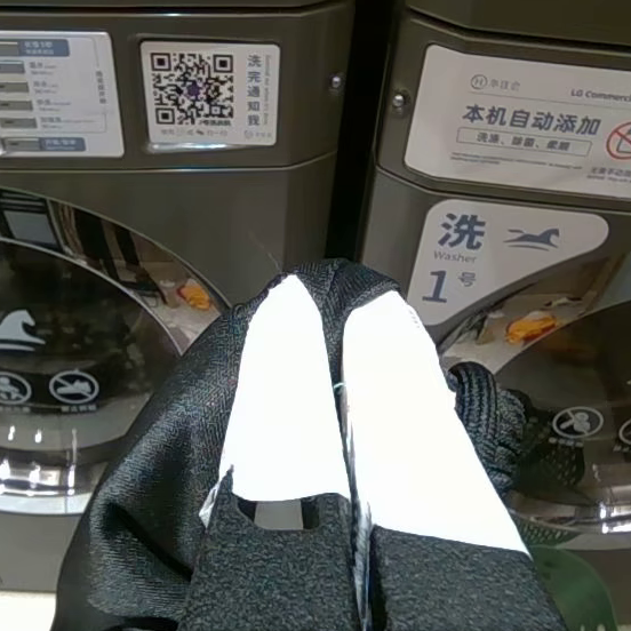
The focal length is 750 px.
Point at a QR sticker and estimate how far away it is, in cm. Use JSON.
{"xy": [210, 80], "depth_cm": 55.4}
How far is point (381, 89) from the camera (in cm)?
59.2
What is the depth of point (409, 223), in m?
0.633
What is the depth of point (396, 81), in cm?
56.1
